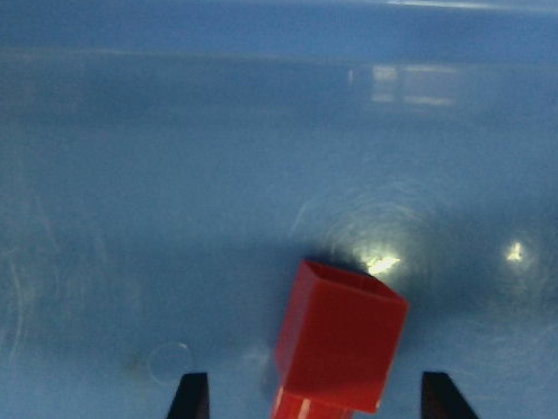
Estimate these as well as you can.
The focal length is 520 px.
Input: Estimate the camera's range to the spot at pixel column 9, row 284.
a. 28cm
b. 17cm
Output: b. 17cm
Input: Along the viewing direction, how far away is the spot at pixel column 55, row 142?
a. 30cm
b. 94cm
c. 53cm
d. 17cm
Output: d. 17cm
Input: Give the depth of the spot at pixel column 100, row 123 relative to the camera.
a. 10cm
b. 17cm
c. 6cm
Output: b. 17cm
Input: I'm trying to tell which is farther from the camera, the spot at pixel column 356, row 382 or the spot at pixel column 281, row 133.
a. the spot at pixel column 281, row 133
b. the spot at pixel column 356, row 382
Output: a. the spot at pixel column 281, row 133
Input: So how far away from us is the spot at pixel column 111, row 312 in this picture?
a. 18cm
b. 8cm
Output: a. 18cm
Input: Not the pixel distance, the real one: how far is the spot at pixel column 281, row 133 from the spot at pixel column 100, row 123?
a. 6cm
b. 11cm
Output: a. 6cm
Input: For the log: distance between the spot at pixel column 9, row 284 and the spot at pixel column 55, row 142? A rough figure will do.
Output: 5cm.
